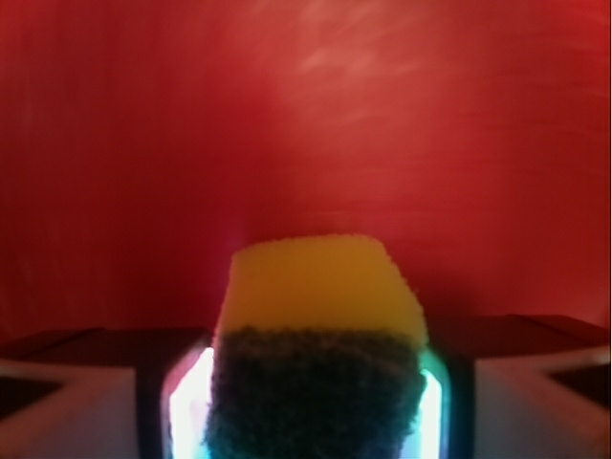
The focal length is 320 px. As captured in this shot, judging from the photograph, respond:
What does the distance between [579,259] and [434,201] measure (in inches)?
1.88

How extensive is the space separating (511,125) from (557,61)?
17 mm

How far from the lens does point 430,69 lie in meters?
0.058

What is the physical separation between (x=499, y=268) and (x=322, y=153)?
52mm

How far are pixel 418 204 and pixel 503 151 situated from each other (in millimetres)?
21

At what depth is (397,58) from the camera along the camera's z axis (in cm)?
5.7

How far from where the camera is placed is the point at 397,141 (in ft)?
0.204

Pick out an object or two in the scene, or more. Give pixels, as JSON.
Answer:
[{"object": "green sponge", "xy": [317, 316]}]

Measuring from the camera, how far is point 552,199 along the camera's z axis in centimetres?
6.9

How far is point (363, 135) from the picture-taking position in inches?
2.42

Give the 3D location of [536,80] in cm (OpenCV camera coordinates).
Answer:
(5.1, -3.2, 6.0)

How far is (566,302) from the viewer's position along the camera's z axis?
8.0cm

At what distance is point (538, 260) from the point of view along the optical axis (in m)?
0.075

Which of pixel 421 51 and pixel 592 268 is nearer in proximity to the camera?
pixel 421 51

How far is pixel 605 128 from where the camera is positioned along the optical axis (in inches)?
2.55

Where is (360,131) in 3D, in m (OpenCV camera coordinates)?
(0.014, -0.020, 0.061)
